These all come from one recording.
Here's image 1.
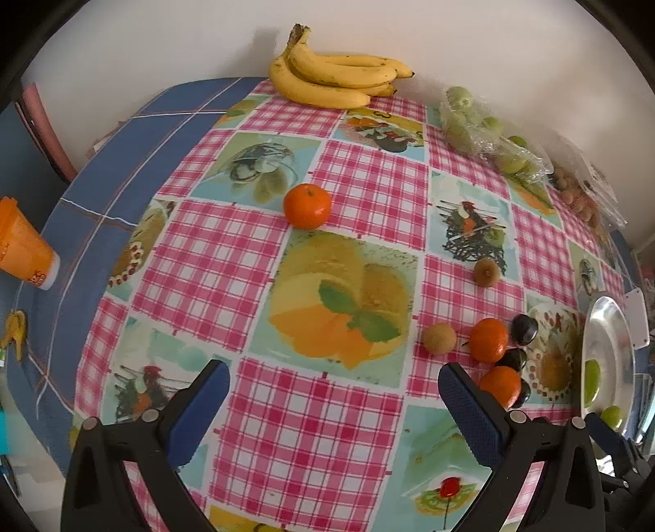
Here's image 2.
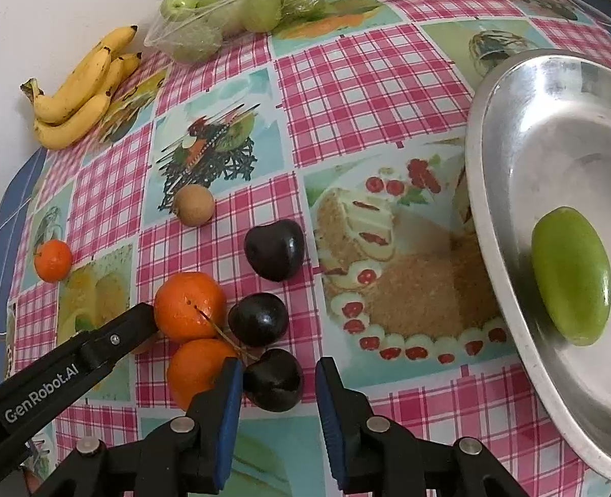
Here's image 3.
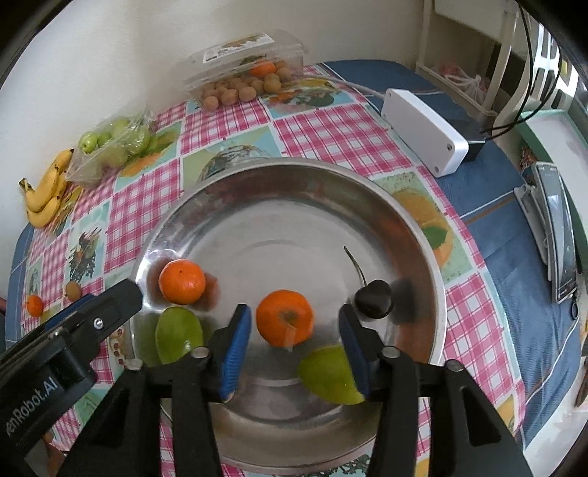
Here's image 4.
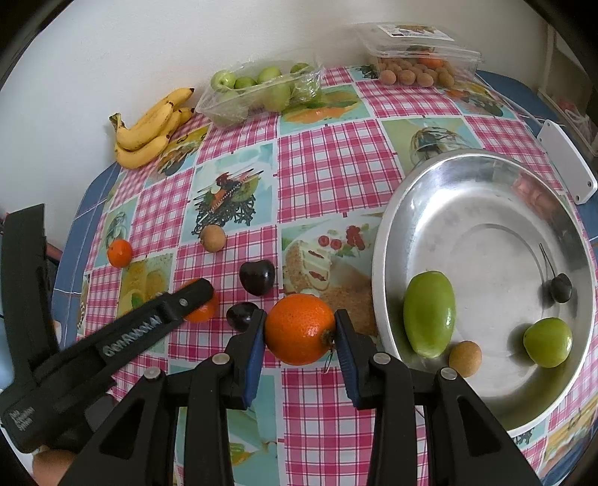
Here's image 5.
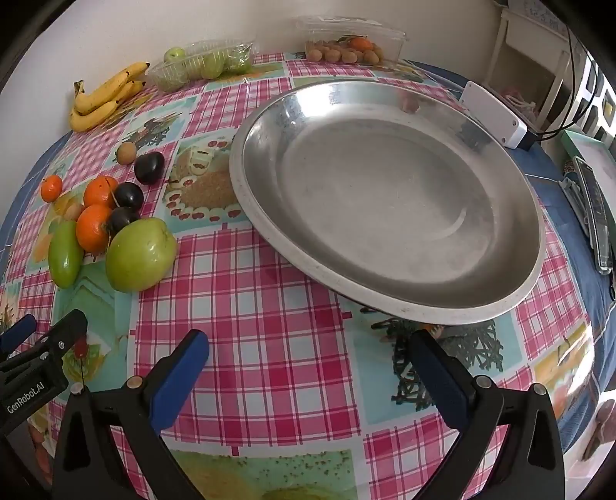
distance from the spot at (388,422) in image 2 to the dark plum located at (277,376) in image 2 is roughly 2.0 inches
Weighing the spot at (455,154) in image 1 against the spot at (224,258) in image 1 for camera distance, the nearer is the spot at (224,258) in image 1.
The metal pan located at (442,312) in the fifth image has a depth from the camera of 3.3 inches.
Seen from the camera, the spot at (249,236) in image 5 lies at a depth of 5.3 inches.
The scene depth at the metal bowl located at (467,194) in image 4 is 6.2 inches.
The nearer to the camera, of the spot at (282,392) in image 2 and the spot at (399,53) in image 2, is the spot at (282,392) in image 2.
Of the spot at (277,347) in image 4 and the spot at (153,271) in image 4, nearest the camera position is the spot at (277,347) in image 4.
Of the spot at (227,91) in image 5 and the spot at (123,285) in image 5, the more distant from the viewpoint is the spot at (227,91) in image 5.
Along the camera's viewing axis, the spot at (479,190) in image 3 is 7.0 inches out.
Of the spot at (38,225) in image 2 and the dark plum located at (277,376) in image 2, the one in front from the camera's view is the dark plum located at (277,376) in image 2.
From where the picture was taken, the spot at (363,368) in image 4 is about 2.8 inches away.
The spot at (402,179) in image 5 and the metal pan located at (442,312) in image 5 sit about 4.4 inches from each other.
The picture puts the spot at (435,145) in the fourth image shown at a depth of 7.4 inches.
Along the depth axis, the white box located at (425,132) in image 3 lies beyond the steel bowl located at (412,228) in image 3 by 1.6 inches.
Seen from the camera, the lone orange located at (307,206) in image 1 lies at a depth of 7.3 inches.
